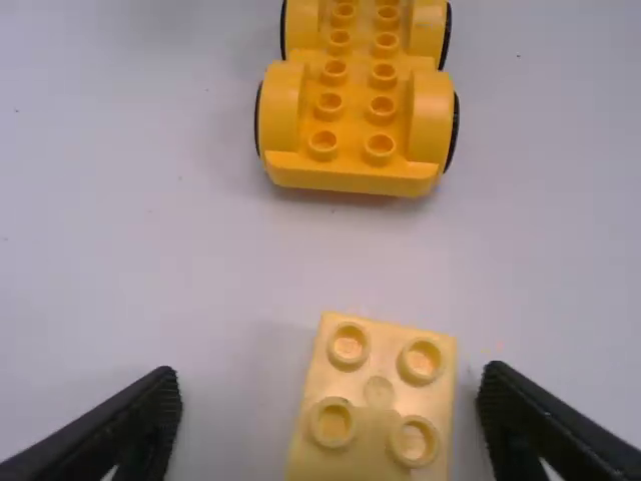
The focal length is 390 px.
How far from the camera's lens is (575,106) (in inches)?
6.02

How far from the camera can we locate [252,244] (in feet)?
0.41

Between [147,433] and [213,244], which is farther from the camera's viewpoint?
[213,244]

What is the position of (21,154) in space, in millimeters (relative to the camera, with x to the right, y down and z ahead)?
(-114, -33, 143)

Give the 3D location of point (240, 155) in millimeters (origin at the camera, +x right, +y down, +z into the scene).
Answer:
(-32, -32, 142)

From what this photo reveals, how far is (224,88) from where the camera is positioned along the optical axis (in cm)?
15.9

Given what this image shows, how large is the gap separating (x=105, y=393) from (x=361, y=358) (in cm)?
7.1

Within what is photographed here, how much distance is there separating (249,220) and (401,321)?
0.189 ft

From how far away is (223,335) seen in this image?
0.364ft

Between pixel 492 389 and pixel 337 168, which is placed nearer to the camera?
pixel 492 389

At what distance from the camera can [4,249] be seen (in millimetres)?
125

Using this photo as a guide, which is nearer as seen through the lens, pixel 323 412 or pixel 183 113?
pixel 323 412

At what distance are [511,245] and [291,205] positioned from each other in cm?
7.2

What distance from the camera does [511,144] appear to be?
144 mm

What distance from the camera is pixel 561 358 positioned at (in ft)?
0.35

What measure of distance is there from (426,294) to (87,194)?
118 millimetres

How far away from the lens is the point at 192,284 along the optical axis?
0.12 m

